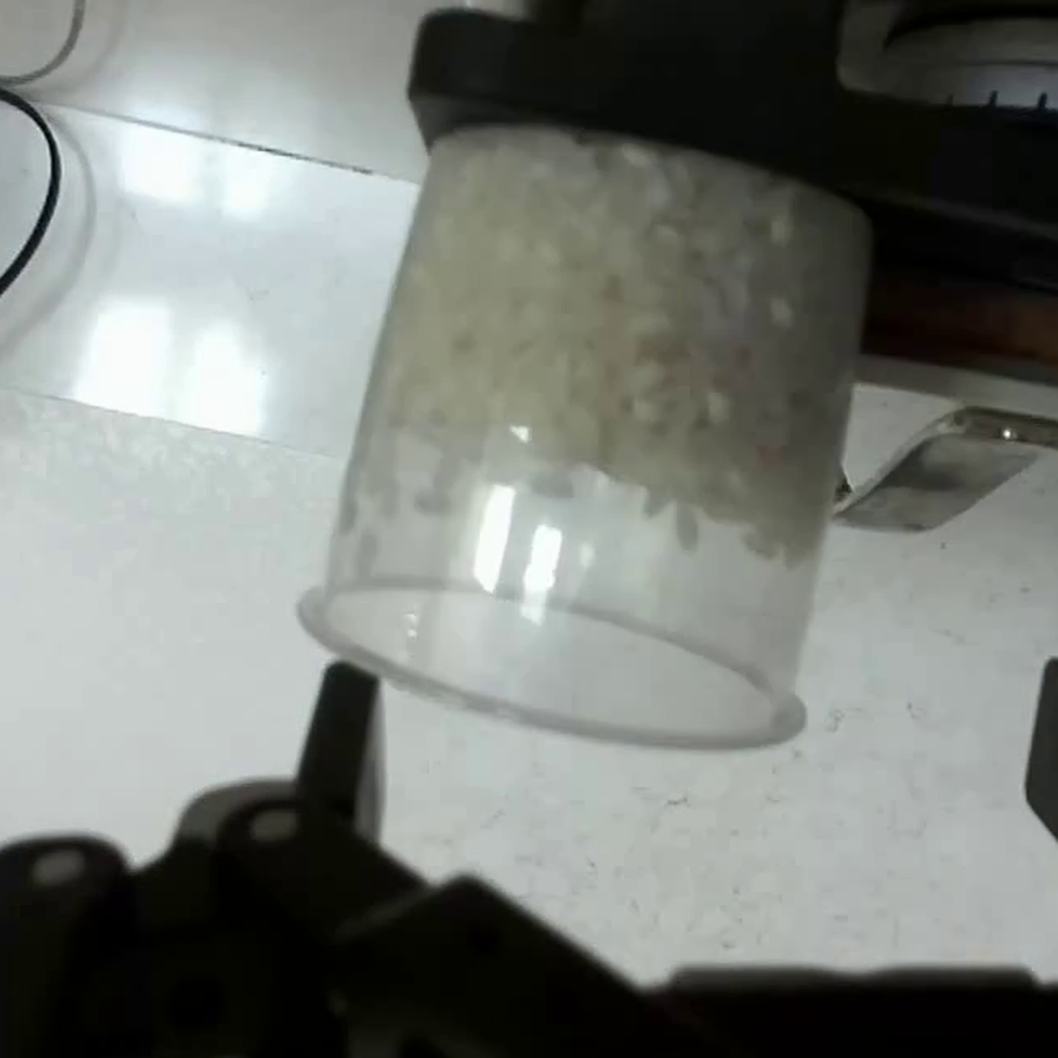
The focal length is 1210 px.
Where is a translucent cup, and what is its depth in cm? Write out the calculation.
Pixel: (593, 462)
Edge pixels: (540, 725), (656, 146)
Apparent span = √((656 - 540)² + (725 - 146)²) = 591 px
True span ≈ 6.4 cm
Depth = focal length × true span / apparent span = 1210 × 6.4 / 591 = 13.1 cm
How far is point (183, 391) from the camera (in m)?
0.659
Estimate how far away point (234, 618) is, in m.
0.694
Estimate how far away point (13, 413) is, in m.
0.672
